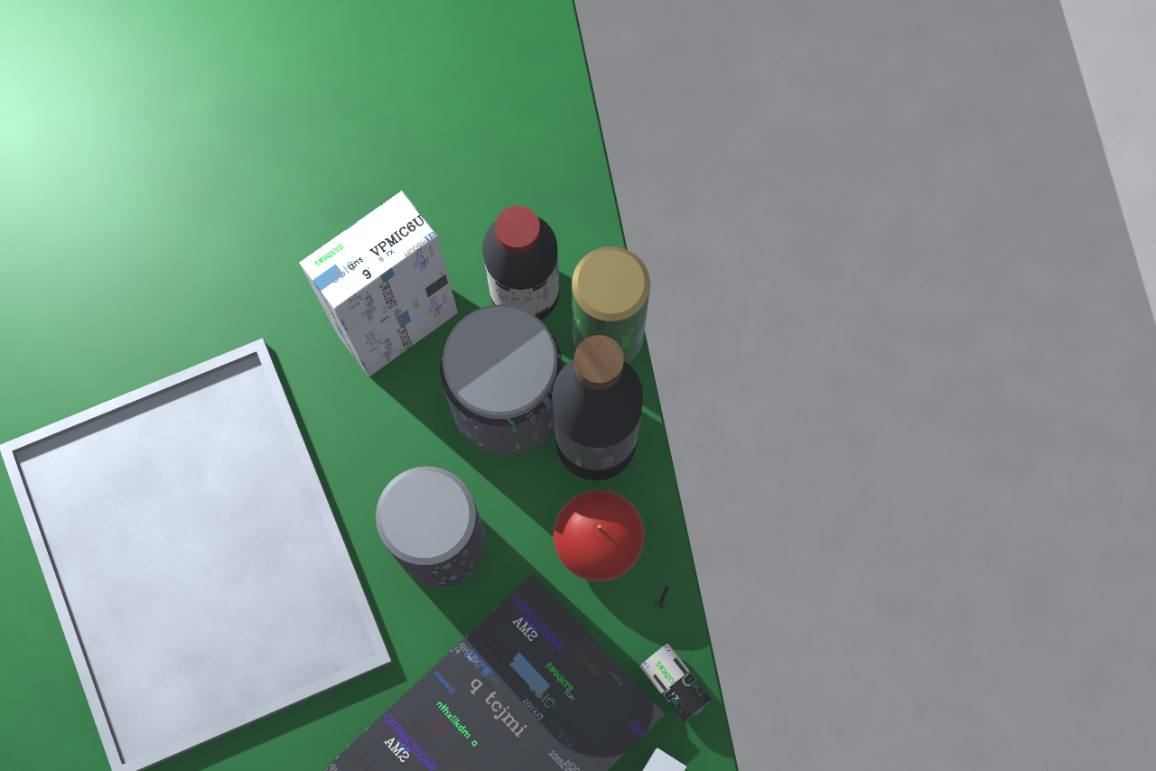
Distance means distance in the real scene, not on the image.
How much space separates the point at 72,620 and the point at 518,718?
0.329 metres

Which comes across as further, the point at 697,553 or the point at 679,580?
the point at 697,553

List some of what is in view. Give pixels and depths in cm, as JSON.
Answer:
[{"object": "tray", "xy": [192, 558], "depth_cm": 117.7}, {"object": "jar", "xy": [501, 378], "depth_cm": 108.7}]

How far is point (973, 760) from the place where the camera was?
5.751ft

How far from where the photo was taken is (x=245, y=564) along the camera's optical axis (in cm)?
117.5

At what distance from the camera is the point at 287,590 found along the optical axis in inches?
46.08

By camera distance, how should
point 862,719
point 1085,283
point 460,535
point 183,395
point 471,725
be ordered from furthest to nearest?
point 1085,283, point 862,719, point 183,395, point 471,725, point 460,535

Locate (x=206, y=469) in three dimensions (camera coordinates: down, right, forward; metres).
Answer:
(0.062, -0.274, 1.193)

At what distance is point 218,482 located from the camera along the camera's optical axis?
1.190m

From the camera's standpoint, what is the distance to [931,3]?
1976 millimetres

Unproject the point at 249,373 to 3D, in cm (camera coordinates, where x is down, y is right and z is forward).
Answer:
(-0.9, -24.6, 121.1)

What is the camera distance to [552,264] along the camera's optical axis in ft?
3.705

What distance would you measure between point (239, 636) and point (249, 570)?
48 mm

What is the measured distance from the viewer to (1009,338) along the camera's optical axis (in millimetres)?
1870

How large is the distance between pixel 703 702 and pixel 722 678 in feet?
2.160

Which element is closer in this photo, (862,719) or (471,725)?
(471,725)

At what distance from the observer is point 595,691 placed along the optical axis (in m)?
1.135

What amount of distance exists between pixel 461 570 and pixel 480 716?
10.4 centimetres
